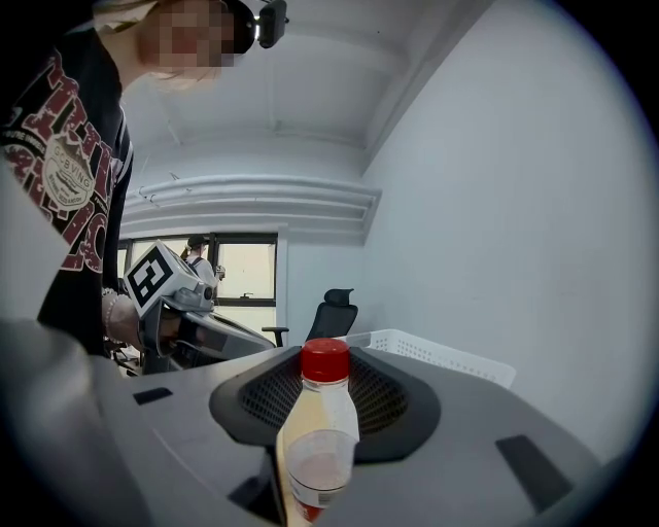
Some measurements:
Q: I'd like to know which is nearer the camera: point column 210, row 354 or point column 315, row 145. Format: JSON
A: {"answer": "point column 210, row 354"}
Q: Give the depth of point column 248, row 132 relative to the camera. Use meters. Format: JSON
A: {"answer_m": 1.67}
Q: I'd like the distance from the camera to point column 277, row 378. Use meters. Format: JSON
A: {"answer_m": 0.08}
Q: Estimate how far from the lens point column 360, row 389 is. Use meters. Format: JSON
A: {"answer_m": 0.08}
